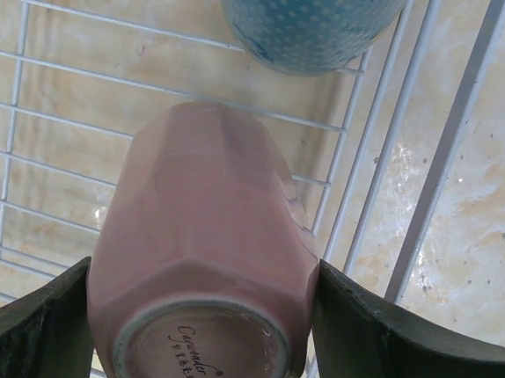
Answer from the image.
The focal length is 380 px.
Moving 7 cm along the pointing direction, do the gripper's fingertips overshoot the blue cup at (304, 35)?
yes

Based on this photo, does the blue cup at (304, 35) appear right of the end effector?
yes

